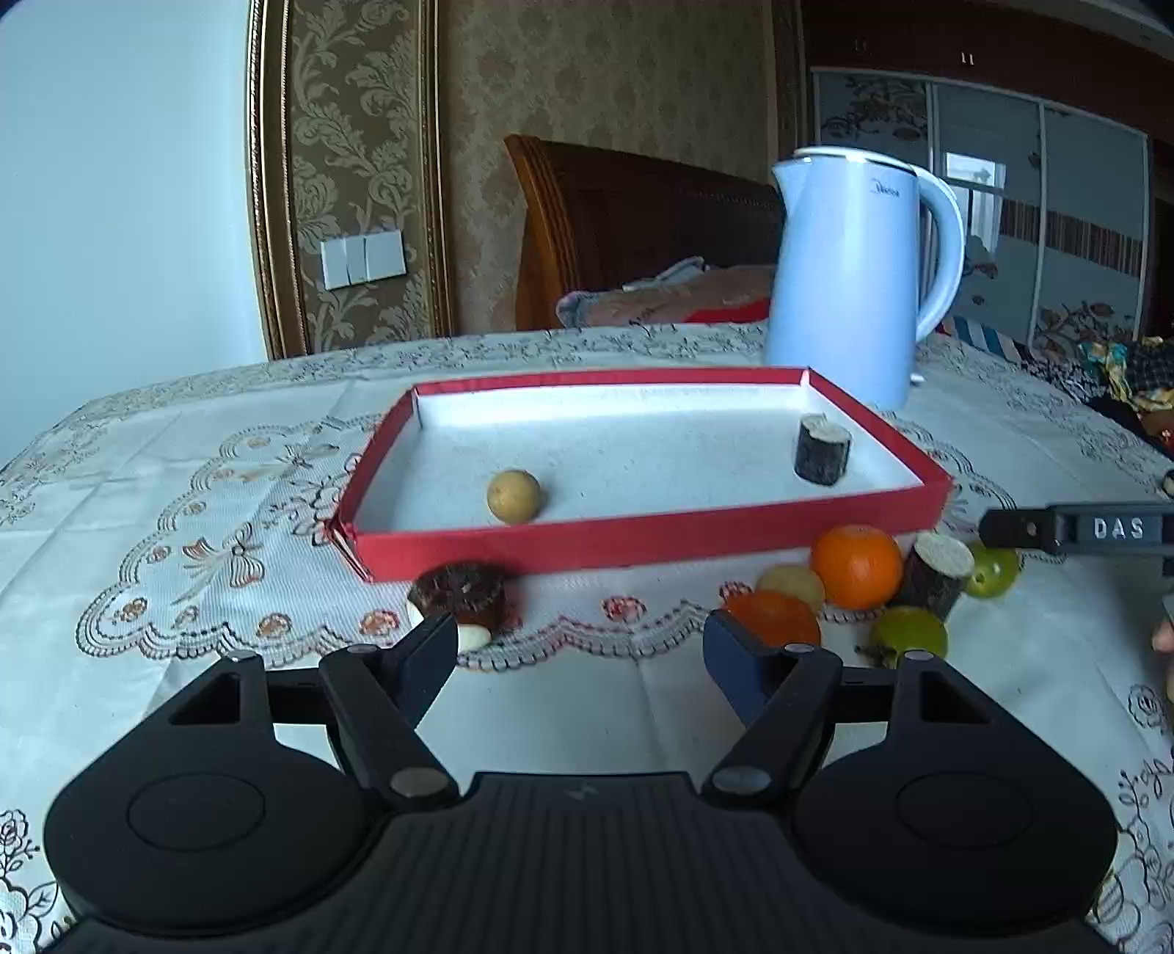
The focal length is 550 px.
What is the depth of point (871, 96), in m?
2.519
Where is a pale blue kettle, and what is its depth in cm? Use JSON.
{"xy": [859, 279], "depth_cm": 40.5}
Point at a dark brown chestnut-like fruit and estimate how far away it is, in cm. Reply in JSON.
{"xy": [463, 595], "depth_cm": 21.0}
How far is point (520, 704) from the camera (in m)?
0.189
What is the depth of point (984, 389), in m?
0.517
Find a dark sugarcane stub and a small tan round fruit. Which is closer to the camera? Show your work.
Dark sugarcane stub: at (822, 448), depth: about 30.9 cm
Small tan round fruit: at (514, 496), depth: about 27.7 cm
Compare the depths: 27.7 < 30.9
Closer: small tan round fruit
